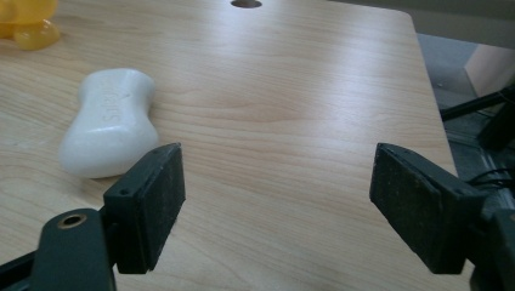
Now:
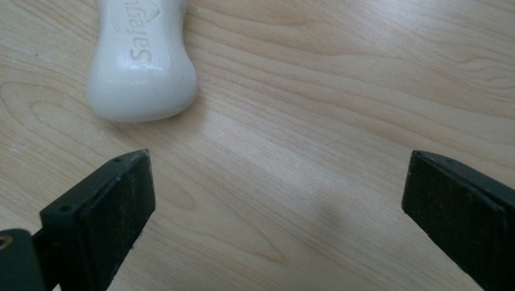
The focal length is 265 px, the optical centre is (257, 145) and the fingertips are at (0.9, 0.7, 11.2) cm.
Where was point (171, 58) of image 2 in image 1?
[137, 119]
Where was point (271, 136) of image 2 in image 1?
[226, 180]
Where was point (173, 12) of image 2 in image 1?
[140, 97]
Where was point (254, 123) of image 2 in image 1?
[210, 172]
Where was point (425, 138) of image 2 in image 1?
[358, 167]
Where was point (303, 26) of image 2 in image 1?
[245, 107]
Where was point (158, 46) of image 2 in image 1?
[127, 112]
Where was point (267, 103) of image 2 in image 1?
[221, 158]
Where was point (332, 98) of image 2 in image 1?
[275, 149]
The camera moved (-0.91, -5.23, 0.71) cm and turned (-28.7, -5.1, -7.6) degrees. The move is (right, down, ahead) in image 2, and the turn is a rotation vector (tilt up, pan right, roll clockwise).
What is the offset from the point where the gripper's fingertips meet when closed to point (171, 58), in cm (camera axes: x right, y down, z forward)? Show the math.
Same point in image 1: (137, 119)
Lens distortion: small
Without the rotation = (137, 119) rotated by (28.7, 5.1, 7.6) degrees = (157, -50)
Shift in y = -50 - 58 = -108 px
Pixels from centre = -50 - 145 = -195 px
Depth = (focal length * move down - pixels from centre * move ahead) / shift = (265 * (-5.23) - (-195) * 0.71) / (-108) = (-1385.95 - (-138.45)) / (-108) = -1247.5 / (-108) = 11.6 cm
Right of the camera = (x - centre x) * depth / focal length = (171 - 257) * 11.6 / 265 = -3.8 cm
Down from the camera = (y - centre y) * depth / focal length = (58 - 145) * 11.6 / 265 = -3.8 cm
From the fingertips = (right, down, depth) - fingertips = (-3.8, -3.8, 11.6) - (0.9, 0.7, 11.2) = (-4.7, -4.5, 0.4) cm
Is that point where the fingertips would close? no
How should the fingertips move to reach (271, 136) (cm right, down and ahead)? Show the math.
Same point in image 1: (226, 180)
Lens distortion: small
Without the rotation = (226, 180) rotated by (28.7, 5.1, 7.6) degrees = (254, 40)
Shift in y = 40 - 136 = -96 px
Pixels from centre = 40 - 145 = -105 px
Depth = (focal length * move down - pixels from centre * move ahead) / shift = (265 * (-5.23) - (-105) * 0.71) / (-96) = (-1385.95 - (-74.55)) / (-96) = -1311.4 / (-96) = 13.7 cm
Right of the camera = (x - centre x) * depth / focal length = (271 - 257) * 13.7 / 265 = 0.7 cm
Down from the camera = (y - centre y) * depth / focal length = (136 - 145) * 13.7 / 265 = -0.5 cm
From the fingertips = (right, down, depth) - fingertips = (0.7, -0.5, 13.7) - (0.9, 0.7, 11.2) = (-0.2, -1.2, 2.5) cm
Is that point where the fingertips would close? no
